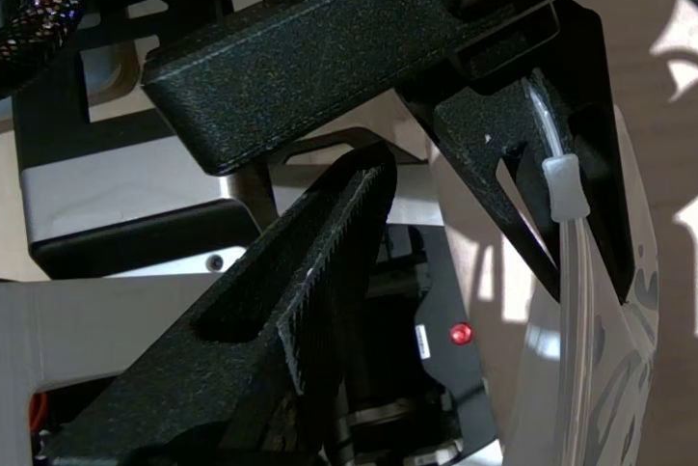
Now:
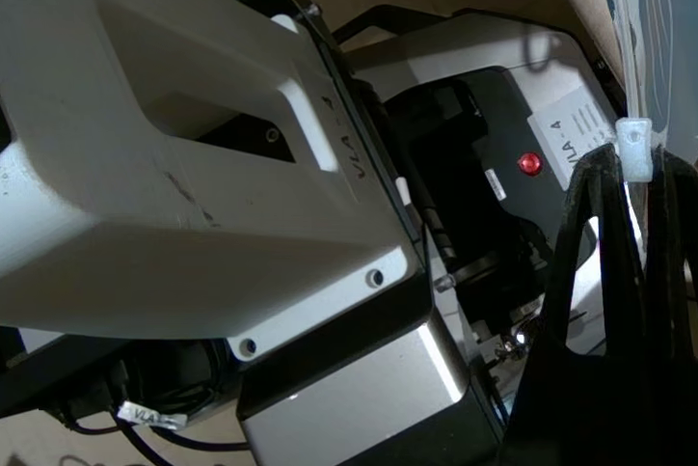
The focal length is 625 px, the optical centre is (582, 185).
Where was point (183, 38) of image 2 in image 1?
[114, 373]
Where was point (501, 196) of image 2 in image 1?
[425, 355]
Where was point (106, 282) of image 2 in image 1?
out of view
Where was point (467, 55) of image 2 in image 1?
[434, 212]
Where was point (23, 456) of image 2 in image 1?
out of view
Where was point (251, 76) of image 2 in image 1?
hidden
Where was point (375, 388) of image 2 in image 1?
out of view
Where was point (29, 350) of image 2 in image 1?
out of view
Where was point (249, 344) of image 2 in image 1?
out of view
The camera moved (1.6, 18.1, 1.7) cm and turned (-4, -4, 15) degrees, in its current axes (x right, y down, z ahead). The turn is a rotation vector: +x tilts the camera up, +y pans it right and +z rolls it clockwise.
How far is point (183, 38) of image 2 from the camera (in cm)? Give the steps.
Same point in image 1: (114, 373)
Lens distortion: small
With the camera's turn undone = (114, 373) rotated by (4, 4, -15) degrees = (242, 420)
Shift in y = 420 - 38 = 382 px
Pixels from centre = 420 - 185 = 235 px
Depth = (focal length * move down - pixels from centre * move ahead) / shift = (625 * 18.1 - 235 * 1.7) / 382 = (11312.5 - 399.5) / 382 = 10913 / 382 = 28.6 cm
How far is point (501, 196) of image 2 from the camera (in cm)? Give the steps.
Same point in image 1: (425, 355)
Lens distortion: small
With the camera's turn undone = (425, 355) rotated by (4, 4, -15) degrees = (515, 336)
Shift in y = 336 - 196 = 140 px
Pixels from centre = 336 - 185 = 151 px
Depth = (focal length * move down - pixels from centre * move ahead) / shift = (625 * 18.1 - 151 * 1.7) / 140 = (11312.5 - 256.7) / 140 = 11055.8 / 140 = 79.0 cm
